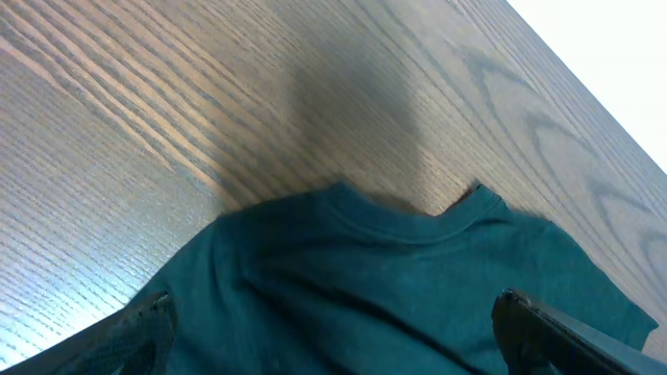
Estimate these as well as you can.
fingertips to the fabric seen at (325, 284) along approach axis (cm)	11.9
the fabric lateral offset from jaws (cm)	0.7 to the left
